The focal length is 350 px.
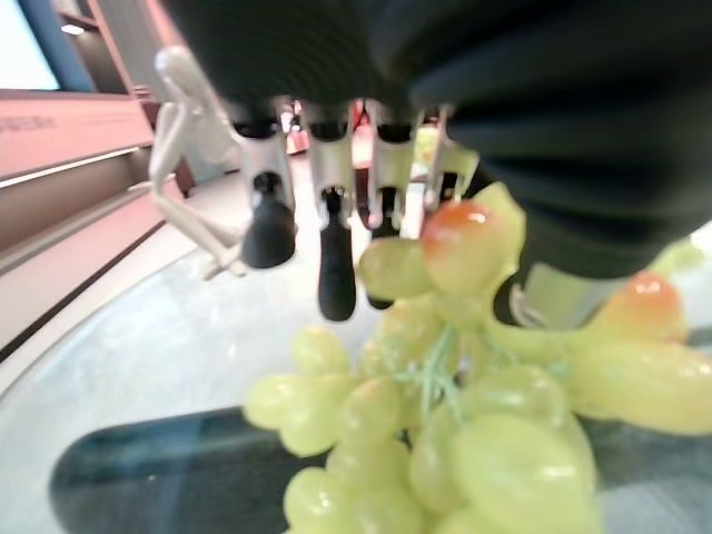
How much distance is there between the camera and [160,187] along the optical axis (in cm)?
33.4

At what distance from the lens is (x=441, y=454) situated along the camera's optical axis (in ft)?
0.350

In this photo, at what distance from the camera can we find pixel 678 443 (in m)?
0.127

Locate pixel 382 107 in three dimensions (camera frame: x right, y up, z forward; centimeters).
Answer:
(0.5, 4.8, 9.1)

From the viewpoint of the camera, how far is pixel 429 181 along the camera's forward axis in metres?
0.124

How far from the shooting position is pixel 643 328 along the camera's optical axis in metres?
0.118

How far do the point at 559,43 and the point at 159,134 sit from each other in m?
0.376

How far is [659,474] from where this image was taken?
0.120 m

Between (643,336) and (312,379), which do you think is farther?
(312,379)

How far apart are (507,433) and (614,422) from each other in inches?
2.75

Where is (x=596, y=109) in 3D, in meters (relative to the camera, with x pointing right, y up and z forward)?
(0.031, 0.024, 0.045)

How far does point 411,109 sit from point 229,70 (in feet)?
0.152

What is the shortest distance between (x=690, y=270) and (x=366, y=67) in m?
0.242

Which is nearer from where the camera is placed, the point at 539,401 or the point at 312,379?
the point at 539,401

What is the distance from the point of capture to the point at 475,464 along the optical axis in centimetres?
9.6

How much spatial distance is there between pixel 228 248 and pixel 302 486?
28.4 centimetres

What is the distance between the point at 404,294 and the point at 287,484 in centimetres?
9.8

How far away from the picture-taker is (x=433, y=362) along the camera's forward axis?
0.415 ft

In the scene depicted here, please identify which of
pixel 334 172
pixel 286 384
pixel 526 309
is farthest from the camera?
pixel 286 384

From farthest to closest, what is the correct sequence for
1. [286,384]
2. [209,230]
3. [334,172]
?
[209,230], [286,384], [334,172]

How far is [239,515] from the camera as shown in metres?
0.141

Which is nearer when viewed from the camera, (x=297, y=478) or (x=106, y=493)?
(x=297, y=478)

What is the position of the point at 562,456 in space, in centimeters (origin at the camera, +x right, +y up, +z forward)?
(5.1, -4.3, 8.9)
